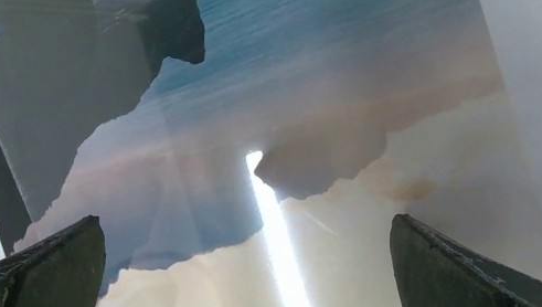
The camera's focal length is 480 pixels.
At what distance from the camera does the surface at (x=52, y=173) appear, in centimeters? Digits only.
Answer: 23
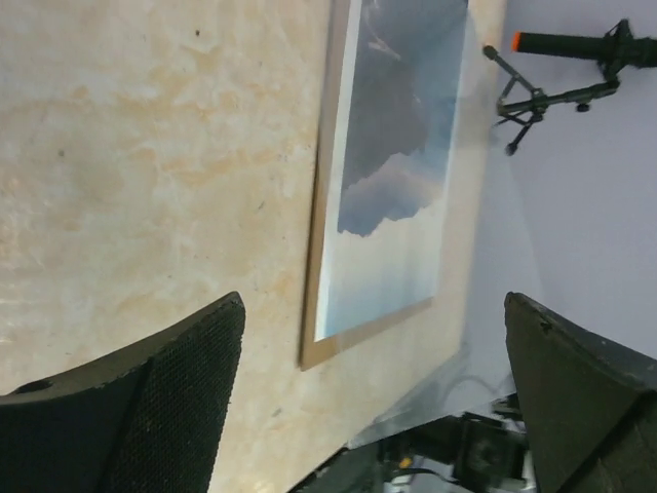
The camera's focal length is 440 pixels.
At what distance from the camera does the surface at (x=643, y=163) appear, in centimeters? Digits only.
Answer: 69
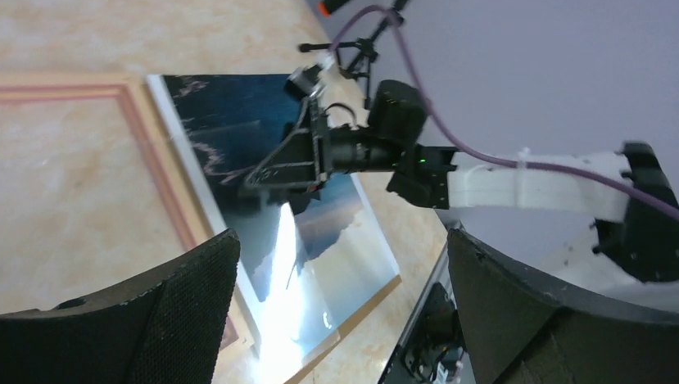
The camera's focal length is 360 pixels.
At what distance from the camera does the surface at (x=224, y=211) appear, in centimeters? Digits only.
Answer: 44
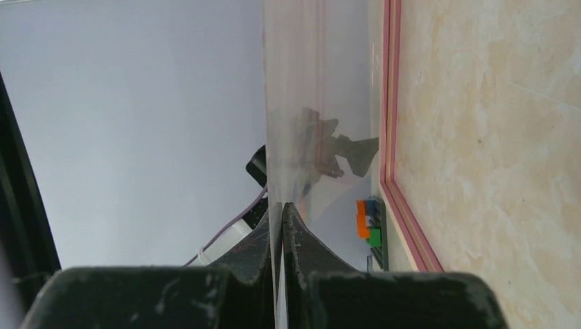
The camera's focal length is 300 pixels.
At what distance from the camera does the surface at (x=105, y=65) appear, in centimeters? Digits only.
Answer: 74
